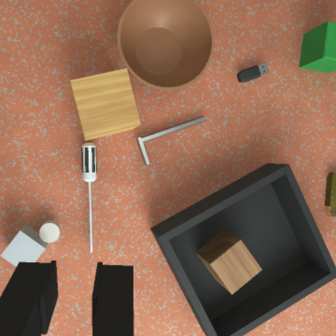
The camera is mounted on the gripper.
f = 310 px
Input: is the block at (105, 104) more distant from the lens than the hex key at (164, 133)
Output: Nope
Input: Quick one: depth of the screwdriver at (90, 177)?
Output: I'd estimate 32.2 centimeters.
Input: Tell me how far into the scene the bowl at (165, 42) sits, measured from the camera.
Output: Maybe 35.1 centimeters.
Input: Find the depth of the tray at (268, 237).
Output: Somewhere near 39.5 centimeters.
Input: Is the distance from the camera to the cube at (229, 260) greater than the distance to the point at (280, 286)?
Output: Nope
